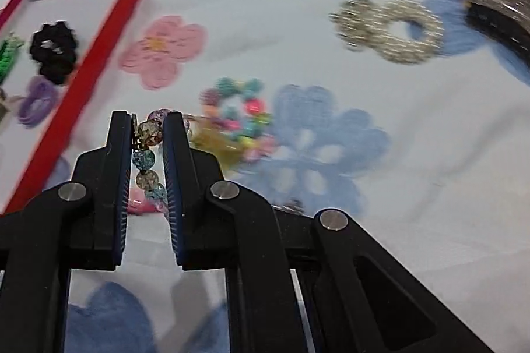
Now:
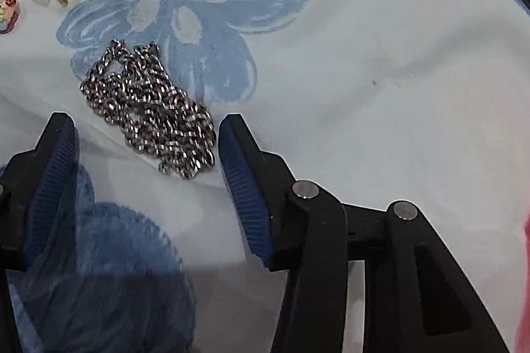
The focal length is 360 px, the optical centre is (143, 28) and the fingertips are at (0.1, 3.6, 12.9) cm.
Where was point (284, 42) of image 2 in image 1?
[378, 175]
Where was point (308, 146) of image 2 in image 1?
[402, 241]
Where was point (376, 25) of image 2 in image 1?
[435, 145]
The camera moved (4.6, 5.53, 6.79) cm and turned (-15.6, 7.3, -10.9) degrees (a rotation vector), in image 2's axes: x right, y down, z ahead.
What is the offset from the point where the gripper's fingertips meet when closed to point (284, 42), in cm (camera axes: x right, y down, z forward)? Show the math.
In image 1: (378, 175)
Lens distortion: too large to triangulate
Estimated depth ≈ 13.4 cm
Right of the camera ≈ 5.5 cm
Down from the camera ≈ 0.5 cm
Offset = (right, down, depth) - fingertips = (5.5, 0.5, 13.4) - (0.1, 3.6, 12.9) = (5.4, -3.1, 0.5) cm
Between the fingers? no
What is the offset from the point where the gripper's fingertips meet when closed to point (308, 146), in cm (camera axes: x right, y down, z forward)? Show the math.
In image 1: (402, 241)
Lens distortion: too large to triangulate
Estimated depth ≈ 11.1 cm
Right of the camera ≈ 5.7 cm
Down from the camera ≈ 4.1 cm
Offset = (right, down, depth) - fingertips = (5.7, 4.1, 11.1) - (0.1, 3.6, 12.9) = (5.6, 0.5, -1.8) cm
Between the fingers? no
